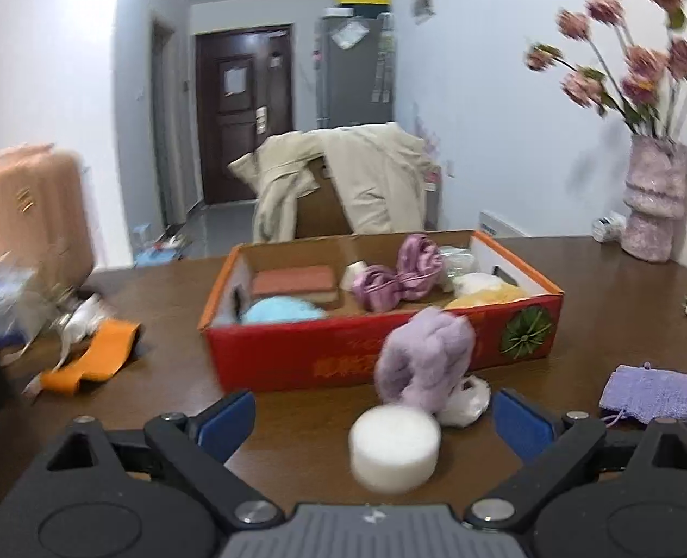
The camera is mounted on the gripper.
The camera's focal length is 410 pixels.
The coat located at (369, 175) and the orange cloth located at (95, 355): which one is nearer to the camera?
the orange cloth

20 cm: is the red cardboard box located at (356, 350) farther than that from the camera? Reply YES or NO.
YES

For my depth test, please say which of the spot at (372, 493) and the white crumpled bag located at (468, 399) is the farther object.
the white crumpled bag located at (468, 399)

Not the pixel distance, the real one: how far is the coat located at (369, 175) from the red cardboard box located at (356, 350)?
92.6 cm

How much is the distance from the spot at (188, 231) to the orange cloth located at (95, 355)?
364.4 cm

Depth to the lilac knit pouch located at (661, 393), please.
25.9 cm

Distance from the spot at (372, 493) to the white crumpled bag located at (468, 399)?
10.8 cm

How far is the rolled lilac towel located at (427, 361) to the spot at (664, 49)?
84.9 cm

